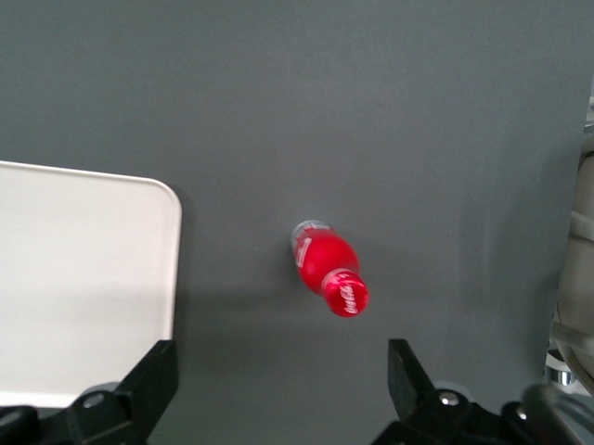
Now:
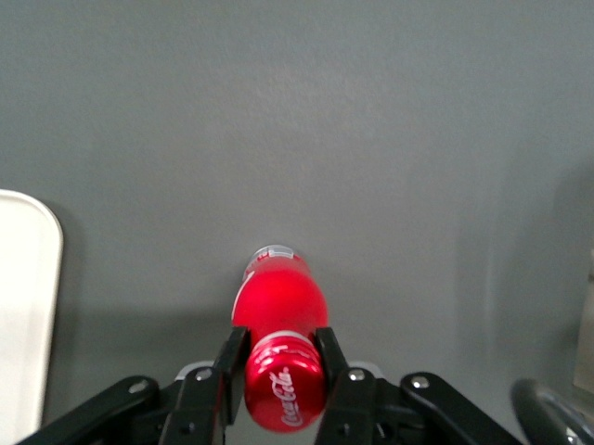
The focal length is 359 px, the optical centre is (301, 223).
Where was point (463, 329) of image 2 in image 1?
[465, 274]
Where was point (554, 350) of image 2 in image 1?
[538, 292]
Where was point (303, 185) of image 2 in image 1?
[344, 168]
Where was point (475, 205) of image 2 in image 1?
[476, 180]
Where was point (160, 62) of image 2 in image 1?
[241, 82]
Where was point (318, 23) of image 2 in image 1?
[355, 45]
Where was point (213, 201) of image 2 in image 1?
[280, 181]
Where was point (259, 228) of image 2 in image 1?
[313, 200]
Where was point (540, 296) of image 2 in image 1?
[528, 250]
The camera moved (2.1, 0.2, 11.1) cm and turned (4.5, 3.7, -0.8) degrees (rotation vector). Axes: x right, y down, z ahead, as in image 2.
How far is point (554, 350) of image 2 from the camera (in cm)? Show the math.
In image 1: (538, 292)
Lens distortion: small
Corrected for the turn = (538, 292) rotated by (-4.5, -3.7, 0.8) degrees = (509, 322)
Parallax in x = 509 - 554 = -45 px
Pixels from centre = 509 - 301 = 208 px
Depth = (focal length * move right - pixels from centre * move ahead) / parallax = (359 * 2.1 - 208 * 11.1) / (-45) = (753.9 - 2308.8) / (-45) = -1554.9 / (-45) = 34.6 cm
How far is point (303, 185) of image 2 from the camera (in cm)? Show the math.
In image 1: (344, 168)
Lens distortion: small
Corrected for the turn = (344, 168) rotated by (-4.5, -3.7, 0.8) degrees = (321, 197)
Parallax in x = 321 - 303 = 18 px
Pixels from centre = 321 - 301 = 20 px
Depth = (focal length * move right - pixels from centre * move ahead) / parallax = (359 * 2.1 - 20 * 11.1) / 18 = (753.9 - 222) / 18 = 531.9 / 18 = 29.5 cm
